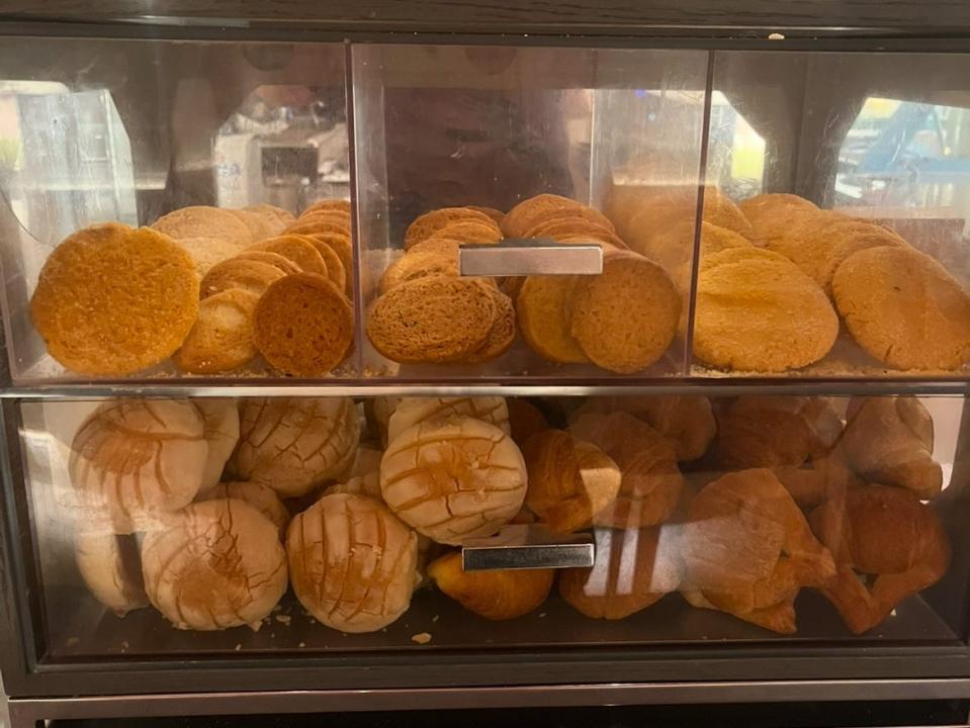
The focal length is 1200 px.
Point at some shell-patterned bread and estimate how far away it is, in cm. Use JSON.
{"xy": [453, 478], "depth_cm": 94.9}
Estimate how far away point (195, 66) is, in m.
0.939
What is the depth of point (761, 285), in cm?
92.8
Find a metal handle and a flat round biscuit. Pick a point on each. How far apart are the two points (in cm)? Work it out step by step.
Metal handle: at (530, 258), depth ~ 86.4 cm
Flat round biscuit: at (115, 299), depth ~ 89.8 cm
Difference across the image ~ 31.0 cm
Depth difference = 89.8 - 86.4 = 3.4 cm
Total distance = sqrt(difference across the image**2 + depth difference**2) = sqrt(31.0**2 + 3.4**2) = 31.2 cm
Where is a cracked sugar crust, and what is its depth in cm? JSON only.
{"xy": [214, 566], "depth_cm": 95.4}
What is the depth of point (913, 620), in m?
1.008
